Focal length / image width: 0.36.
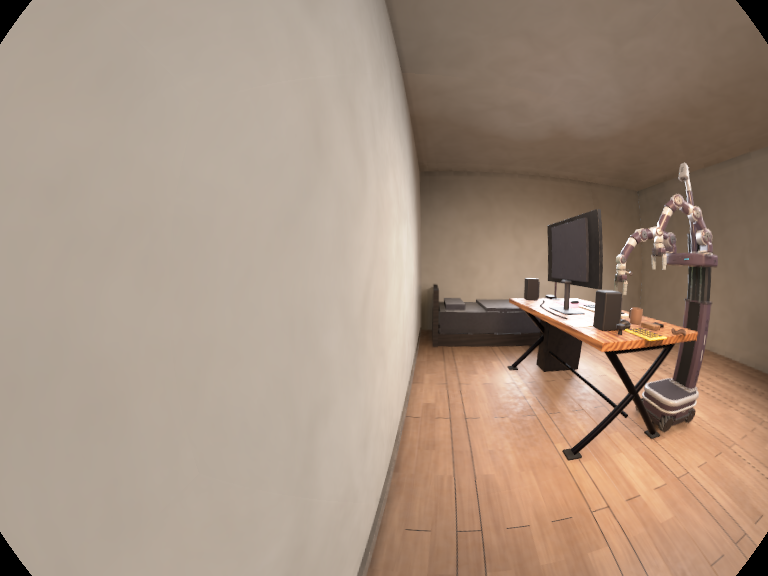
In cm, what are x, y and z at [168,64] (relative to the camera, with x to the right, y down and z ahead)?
(-16.0, -16.6, 10.8)

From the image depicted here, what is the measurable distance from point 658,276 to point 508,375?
13.032 ft

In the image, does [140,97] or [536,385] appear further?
[536,385]

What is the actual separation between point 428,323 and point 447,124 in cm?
309.2

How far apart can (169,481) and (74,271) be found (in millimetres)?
160

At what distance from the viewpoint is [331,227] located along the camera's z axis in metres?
0.48

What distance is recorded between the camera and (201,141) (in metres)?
0.17

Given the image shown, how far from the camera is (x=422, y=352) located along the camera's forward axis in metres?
3.36

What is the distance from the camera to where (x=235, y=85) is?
0.19m

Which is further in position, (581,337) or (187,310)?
(581,337)

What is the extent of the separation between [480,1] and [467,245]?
3.66 metres

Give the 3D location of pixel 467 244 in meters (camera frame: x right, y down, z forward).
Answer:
(1.373, -0.716, 4.331)

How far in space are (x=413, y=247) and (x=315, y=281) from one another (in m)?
2.29

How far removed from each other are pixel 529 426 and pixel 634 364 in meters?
2.03

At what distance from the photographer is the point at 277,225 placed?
11.97 inches

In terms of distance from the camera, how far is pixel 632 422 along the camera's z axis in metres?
1.24

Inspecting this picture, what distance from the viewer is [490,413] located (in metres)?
1.80

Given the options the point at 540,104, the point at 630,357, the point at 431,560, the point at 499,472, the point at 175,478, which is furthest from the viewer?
the point at 630,357

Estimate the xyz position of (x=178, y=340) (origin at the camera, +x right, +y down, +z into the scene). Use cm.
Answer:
(-15.3, 3.9, 16.2)

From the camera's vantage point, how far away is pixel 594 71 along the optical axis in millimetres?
1219

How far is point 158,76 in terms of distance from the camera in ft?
0.34

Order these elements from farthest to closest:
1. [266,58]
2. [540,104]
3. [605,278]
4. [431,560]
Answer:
[605,278] → [540,104] → [431,560] → [266,58]

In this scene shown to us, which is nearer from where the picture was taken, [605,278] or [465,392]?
[465,392]
